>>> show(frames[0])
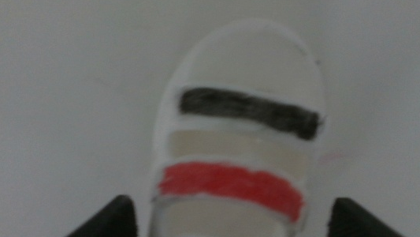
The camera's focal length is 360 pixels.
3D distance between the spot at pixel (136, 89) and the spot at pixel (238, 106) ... 2.1 inches
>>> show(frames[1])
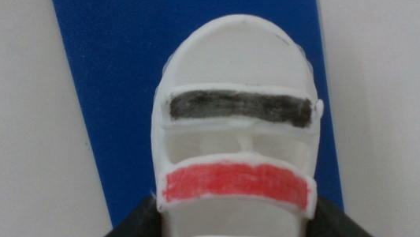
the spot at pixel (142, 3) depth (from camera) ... 5.7 inches
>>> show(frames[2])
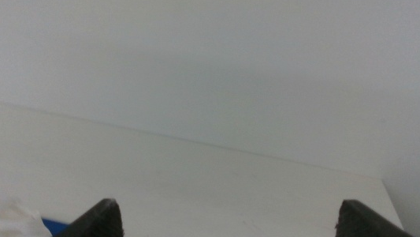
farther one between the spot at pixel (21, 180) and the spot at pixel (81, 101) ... The spot at pixel (81, 101)
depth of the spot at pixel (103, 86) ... 25.7 inches
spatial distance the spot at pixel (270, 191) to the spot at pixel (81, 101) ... 15.1 inches
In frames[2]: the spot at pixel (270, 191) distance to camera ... 21.9 inches
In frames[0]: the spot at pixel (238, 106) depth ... 4.5 inches
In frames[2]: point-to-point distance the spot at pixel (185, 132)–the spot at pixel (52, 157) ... 9.0 inches
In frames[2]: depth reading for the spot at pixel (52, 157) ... 21.1 inches
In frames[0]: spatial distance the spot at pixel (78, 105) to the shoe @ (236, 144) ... 2.9 inches
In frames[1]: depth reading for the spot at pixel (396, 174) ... 6.2 inches
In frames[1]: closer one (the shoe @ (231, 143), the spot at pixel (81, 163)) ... The shoe @ (231, 143)
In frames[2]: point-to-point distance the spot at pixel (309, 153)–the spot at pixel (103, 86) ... 15.3 inches
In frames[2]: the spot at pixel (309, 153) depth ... 24.8 inches
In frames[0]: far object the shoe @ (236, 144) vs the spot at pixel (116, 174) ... The spot at pixel (116, 174)
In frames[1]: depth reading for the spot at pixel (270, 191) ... 3.7 inches
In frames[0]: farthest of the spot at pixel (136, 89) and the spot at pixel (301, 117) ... The spot at pixel (136, 89)
